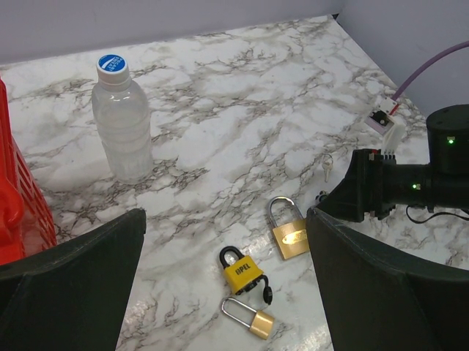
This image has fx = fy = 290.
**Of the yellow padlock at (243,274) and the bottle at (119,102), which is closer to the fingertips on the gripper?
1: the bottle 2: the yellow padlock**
1: the bottle

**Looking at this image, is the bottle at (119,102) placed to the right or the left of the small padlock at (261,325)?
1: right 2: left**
2: left

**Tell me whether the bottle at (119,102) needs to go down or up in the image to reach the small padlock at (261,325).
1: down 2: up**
1: down

